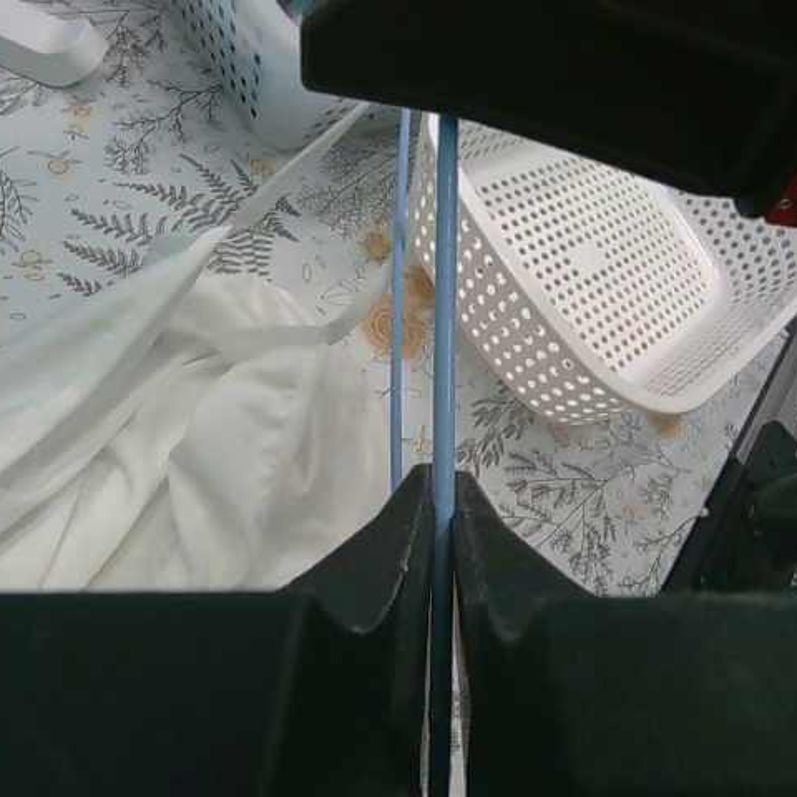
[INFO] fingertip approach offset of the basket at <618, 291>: 31 centimeters.
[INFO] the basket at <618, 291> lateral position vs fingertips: 13 centimeters right.
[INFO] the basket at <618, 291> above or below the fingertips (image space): Above.
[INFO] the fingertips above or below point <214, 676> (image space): Above.
